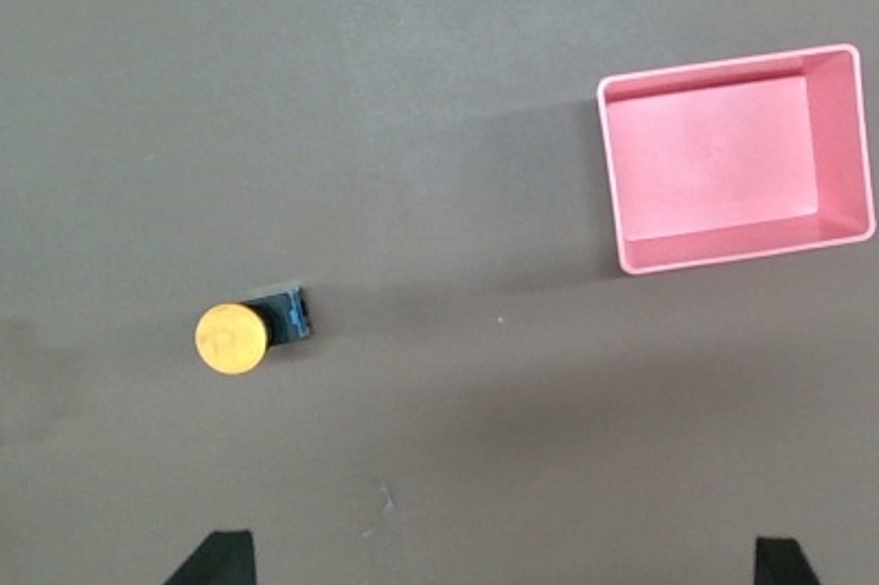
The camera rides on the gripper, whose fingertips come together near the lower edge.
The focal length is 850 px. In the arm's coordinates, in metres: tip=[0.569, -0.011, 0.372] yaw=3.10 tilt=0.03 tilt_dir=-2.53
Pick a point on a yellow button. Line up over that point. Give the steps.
Yellow button: at (229, 336)
Where the gripper would land: (530, 288)
Offset right in the image: about -0.162 m
Offset up in the image: about -0.013 m
Image right, in the arm's axes = (cos(yaw), sin(yaw)) = (cos(3.10), sin(3.10)) = (-0.999, 0.042)
Image up, in the arm's axes = (-sin(yaw), cos(yaw)) = (-0.042, -0.999)
Move = offset right * image right + offset up * image up = -0.162 * (-0.999, 0.042) + (-0.013) * (-0.042, -0.999) = (0.162, 0.006) m
New position = tip + move = (0.569, -0.011) + (0.162, 0.006) = (0.731, -0.005) m
Distance to move = sqrt(0.162^2 + 0.006^2) = 0.162 m
Lined up already (within 0.02 m)? 0.162 >= 0.02, so no
